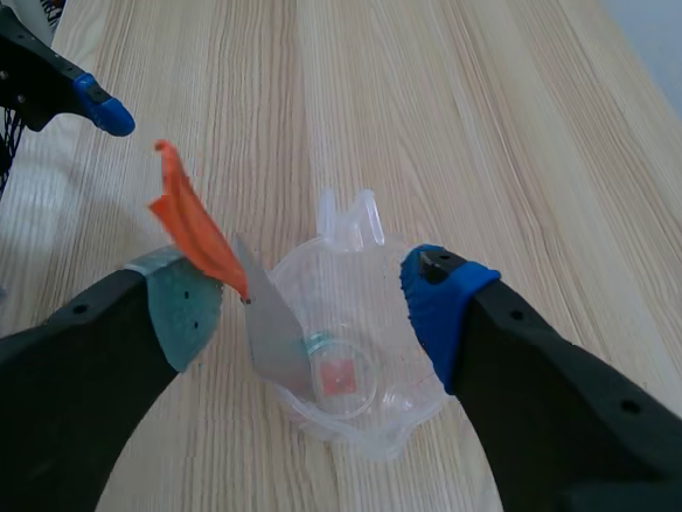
**Question:** Can you tell me which is farther away, point (158, 242) or the orange tag at pixel (190, 232)? Format: JSON
**Answer:** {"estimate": "point (158, 242)"}

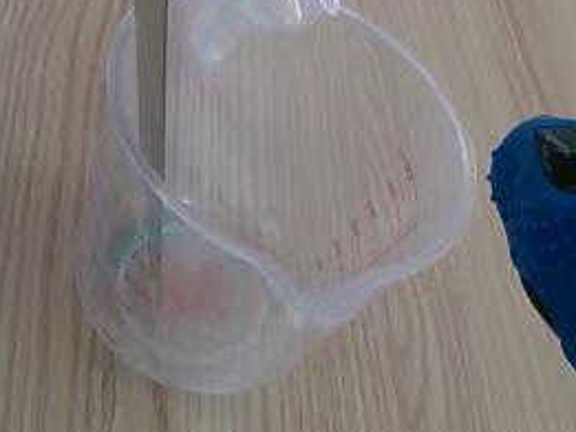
**Question:** Can you tell me which is farther away, point (126, 1) or point (387, 386)? Format: JSON
**Answer:** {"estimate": "point (126, 1)"}

